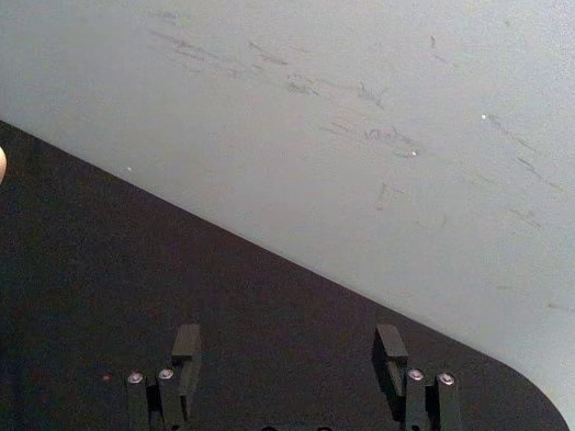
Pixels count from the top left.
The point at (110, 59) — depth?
Approximately 421 mm.
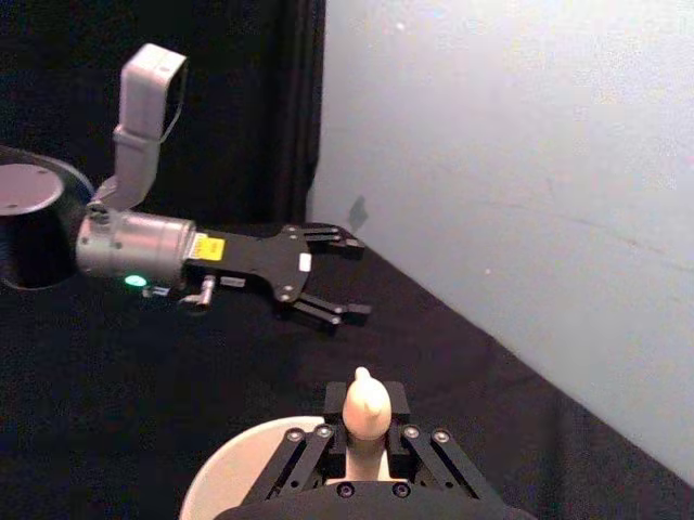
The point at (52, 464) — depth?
Approximately 290 mm.
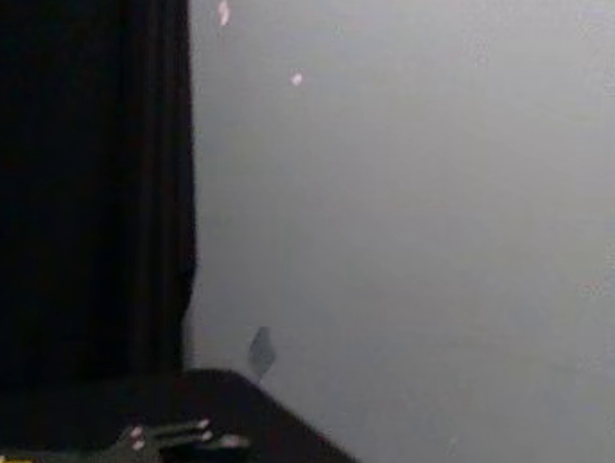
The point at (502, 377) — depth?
Approximately 534 mm.
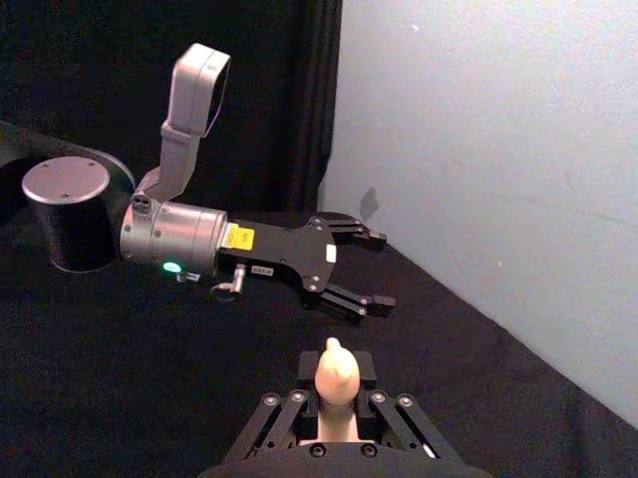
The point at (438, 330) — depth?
Approximately 485 mm.
